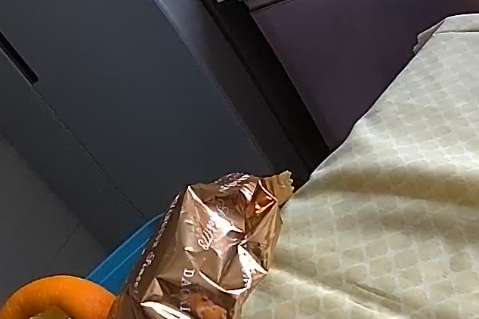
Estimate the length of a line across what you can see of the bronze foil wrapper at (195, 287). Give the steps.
Actual size ≈ 3.5 cm
Opposite edges: (139, 260), (237, 308)
Size in pixels = sqrt((237 - 139)^2 + (308 - 260)^2) = 109 px
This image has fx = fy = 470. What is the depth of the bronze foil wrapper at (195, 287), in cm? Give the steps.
Depth = focal length * actual size / size in pixels = 470 * 3.5 / 109 = 15.1 cm
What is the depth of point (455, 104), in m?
0.229
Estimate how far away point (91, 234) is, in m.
1.614
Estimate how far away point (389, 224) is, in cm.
20.4
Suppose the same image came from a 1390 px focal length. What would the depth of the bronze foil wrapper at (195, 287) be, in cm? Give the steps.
Depth = focal length * actual size / size in pixels = 1390 * 3.5 / 109 = 44.6 cm
